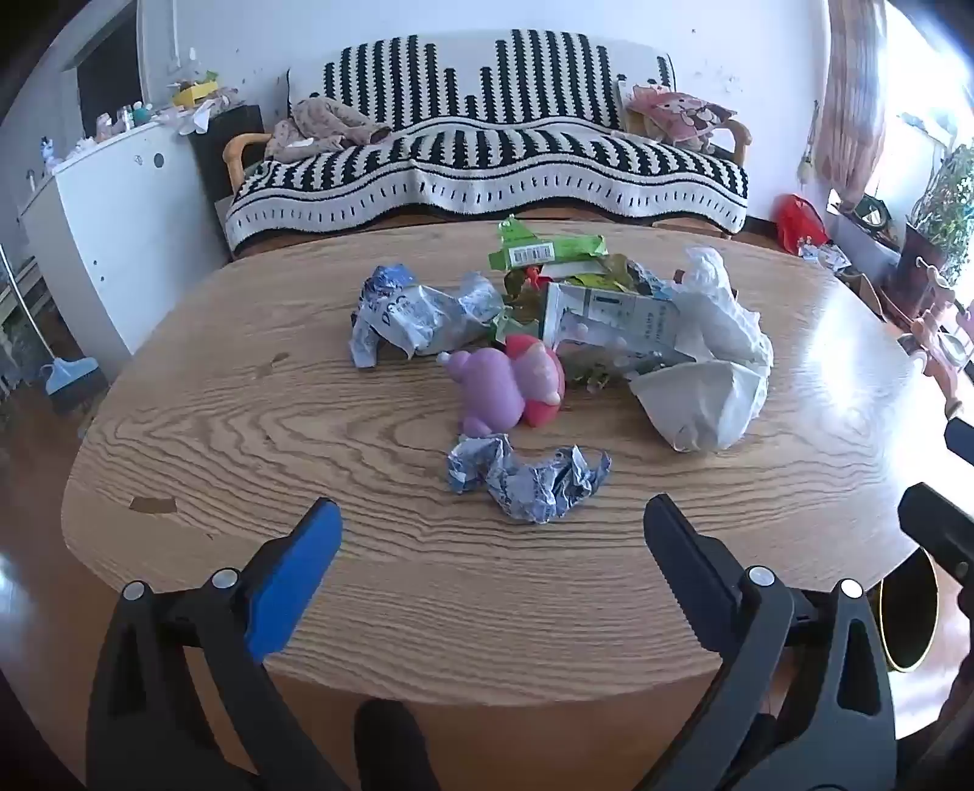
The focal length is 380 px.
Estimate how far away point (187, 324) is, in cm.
37.7
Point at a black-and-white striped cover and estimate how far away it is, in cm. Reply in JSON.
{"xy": [515, 135], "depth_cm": 88.4}
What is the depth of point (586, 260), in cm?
32.6
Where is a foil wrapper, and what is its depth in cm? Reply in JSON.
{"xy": [539, 493], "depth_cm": 18.6}
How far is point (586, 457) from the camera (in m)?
0.23
